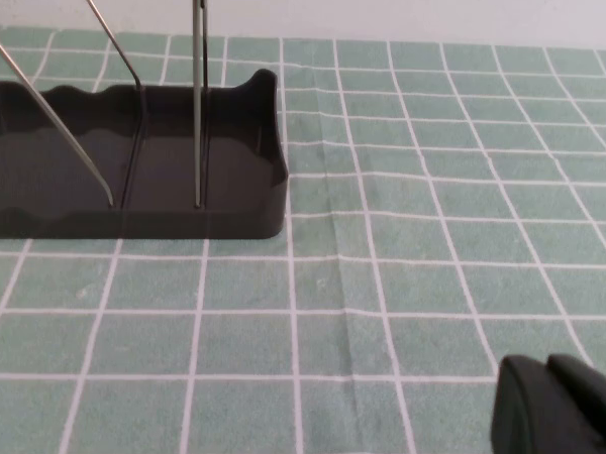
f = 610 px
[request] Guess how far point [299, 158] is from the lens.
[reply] 42.4 centimeters
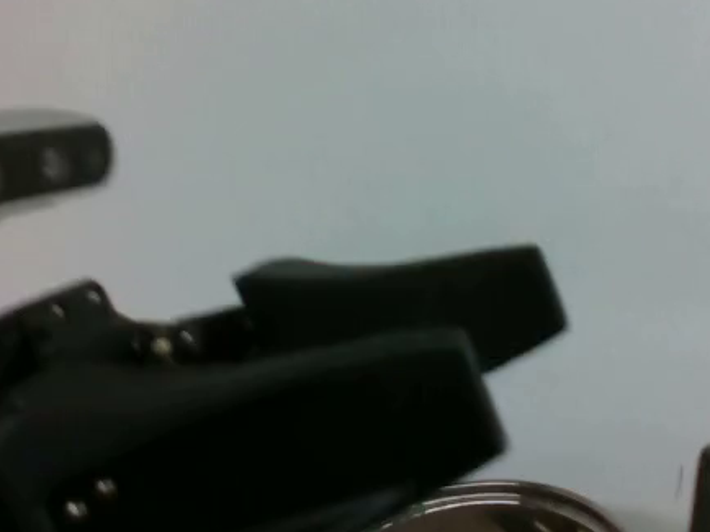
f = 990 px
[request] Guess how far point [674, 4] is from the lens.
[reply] 48.1 centimeters
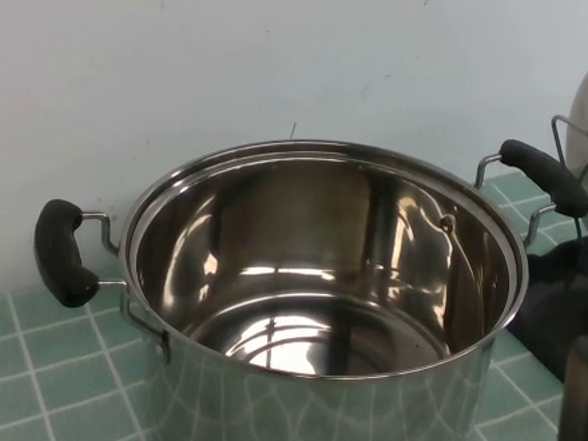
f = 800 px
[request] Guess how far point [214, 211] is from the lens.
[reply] 55.8 centimeters
